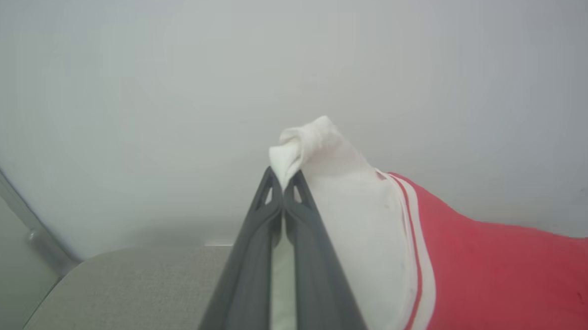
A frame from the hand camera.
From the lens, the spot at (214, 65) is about 16.5 inches away.
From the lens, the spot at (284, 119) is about 18.6 inches away.
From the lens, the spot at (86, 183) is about 23.5 inches away.
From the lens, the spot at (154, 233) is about 24.1 inches away.
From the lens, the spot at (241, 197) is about 23.4 inches away.
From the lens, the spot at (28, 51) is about 16.2 inches away.
